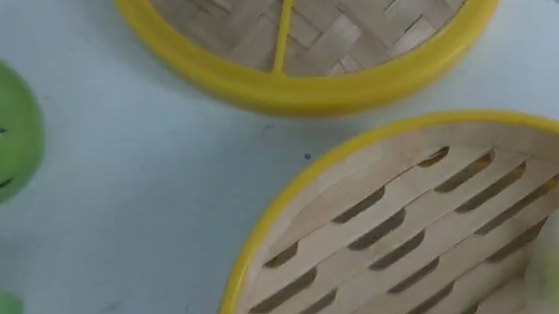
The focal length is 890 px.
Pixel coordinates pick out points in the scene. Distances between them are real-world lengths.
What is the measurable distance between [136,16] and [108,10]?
0.031 meters

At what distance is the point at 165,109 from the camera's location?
472 millimetres

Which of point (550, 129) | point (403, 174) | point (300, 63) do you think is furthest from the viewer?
point (300, 63)

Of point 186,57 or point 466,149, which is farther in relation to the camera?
point 186,57

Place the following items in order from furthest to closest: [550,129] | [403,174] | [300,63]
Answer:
[300,63]
[403,174]
[550,129]

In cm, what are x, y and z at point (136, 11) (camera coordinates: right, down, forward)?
(-7.2, -7.5, 47.2)

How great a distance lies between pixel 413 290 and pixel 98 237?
0.518 ft

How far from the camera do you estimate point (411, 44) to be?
454mm

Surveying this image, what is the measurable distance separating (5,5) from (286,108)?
165 mm

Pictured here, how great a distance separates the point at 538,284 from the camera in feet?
1.260

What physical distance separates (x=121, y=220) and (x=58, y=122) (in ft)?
0.208

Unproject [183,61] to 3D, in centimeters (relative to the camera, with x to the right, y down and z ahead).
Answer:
(-4.8, -4.8, 46.0)

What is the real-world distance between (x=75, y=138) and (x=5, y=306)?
9.6 centimetres

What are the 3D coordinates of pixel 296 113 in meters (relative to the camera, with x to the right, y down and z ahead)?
(0.009, -0.022, 0.457)

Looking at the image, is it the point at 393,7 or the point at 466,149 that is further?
the point at 393,7

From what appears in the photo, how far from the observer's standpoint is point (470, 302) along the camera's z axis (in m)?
0.397

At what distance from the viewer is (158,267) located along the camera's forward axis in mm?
441

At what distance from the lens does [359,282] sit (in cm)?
40.1

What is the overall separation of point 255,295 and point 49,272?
108 millimetres

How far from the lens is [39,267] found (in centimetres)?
44.4

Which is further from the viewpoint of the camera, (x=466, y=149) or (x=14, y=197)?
(x=14, y=197)

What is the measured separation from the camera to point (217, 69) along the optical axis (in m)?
0.455

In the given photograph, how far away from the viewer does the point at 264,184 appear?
45.3 cm
